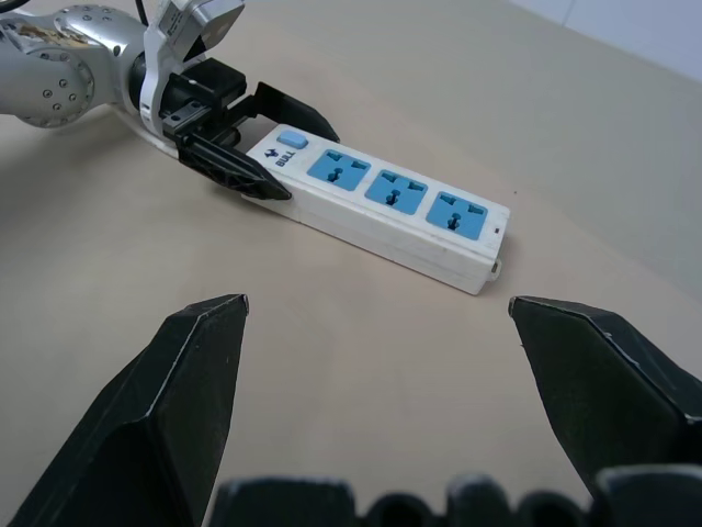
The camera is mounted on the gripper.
Which has the lower depth value, the glossy white power strip or the blue switch?
Answer:
the glossy white power strip
Okay, and how long is the glossy white power strip? No need to be exact. Say it as you would aloud.
Answer:
seventeen centimetres
What is the true 3D distance from the blue switch near (289, 137) to the glossy white power strip near (446, 235)? No need to be exact. Say it as you would aloud.
Answer:
thirteen centimetres
